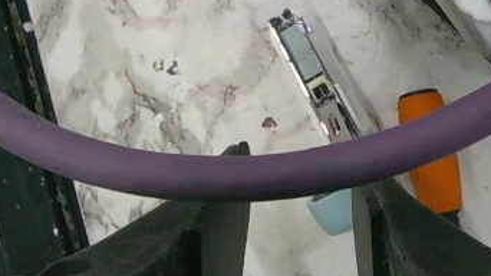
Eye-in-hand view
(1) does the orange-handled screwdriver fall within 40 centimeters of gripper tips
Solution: yes
